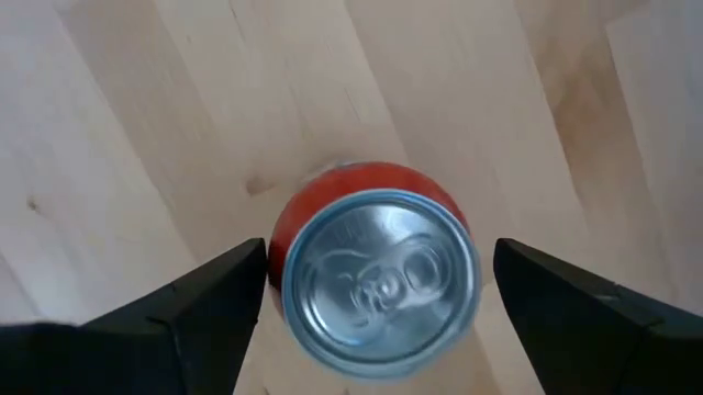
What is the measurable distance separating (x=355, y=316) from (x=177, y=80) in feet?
0.560

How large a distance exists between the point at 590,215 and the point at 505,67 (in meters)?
0.111

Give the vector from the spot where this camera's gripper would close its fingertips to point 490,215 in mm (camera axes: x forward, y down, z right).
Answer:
(115, -7, 76)

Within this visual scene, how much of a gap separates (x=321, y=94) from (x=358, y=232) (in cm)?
13.3

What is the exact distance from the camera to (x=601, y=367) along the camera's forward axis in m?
0.068

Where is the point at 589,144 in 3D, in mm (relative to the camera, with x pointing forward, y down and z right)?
(222, -34, 149)

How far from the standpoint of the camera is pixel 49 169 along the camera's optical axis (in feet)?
0.646

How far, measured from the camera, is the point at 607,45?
213 mm

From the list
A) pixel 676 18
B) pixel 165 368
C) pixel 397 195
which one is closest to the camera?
pixel 165 368

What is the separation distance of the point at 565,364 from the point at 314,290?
5.9 centimetres

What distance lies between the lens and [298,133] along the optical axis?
0.675ft

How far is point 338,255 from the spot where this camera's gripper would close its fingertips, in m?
0.024

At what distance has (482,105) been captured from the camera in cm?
21.3

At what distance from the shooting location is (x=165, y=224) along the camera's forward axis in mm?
207

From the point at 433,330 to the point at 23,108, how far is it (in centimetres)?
23.6

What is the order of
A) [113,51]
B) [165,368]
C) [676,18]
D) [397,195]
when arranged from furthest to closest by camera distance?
[676,18]
[113,51]
[397,195]
[165,368]

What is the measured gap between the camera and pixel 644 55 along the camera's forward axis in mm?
216

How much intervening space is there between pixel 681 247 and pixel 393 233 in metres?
0.261

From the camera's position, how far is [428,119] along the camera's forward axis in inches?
8.30

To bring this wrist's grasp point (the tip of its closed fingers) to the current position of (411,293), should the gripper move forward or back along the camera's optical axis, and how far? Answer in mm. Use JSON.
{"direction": "back", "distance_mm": 18}

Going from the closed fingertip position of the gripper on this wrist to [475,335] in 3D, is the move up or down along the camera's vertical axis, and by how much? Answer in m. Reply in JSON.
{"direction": "down", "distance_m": 0.073}

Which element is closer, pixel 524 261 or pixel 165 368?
pixel 165 368

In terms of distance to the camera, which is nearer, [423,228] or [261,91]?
[423,228]

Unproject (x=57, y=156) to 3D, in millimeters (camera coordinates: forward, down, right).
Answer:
(196, -23, -163)

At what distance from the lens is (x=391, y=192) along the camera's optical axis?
8.8cm

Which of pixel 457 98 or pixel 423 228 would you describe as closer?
pixel 423 228

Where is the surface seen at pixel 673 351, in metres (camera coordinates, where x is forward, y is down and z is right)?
(0.054, 0.023, 0.049)
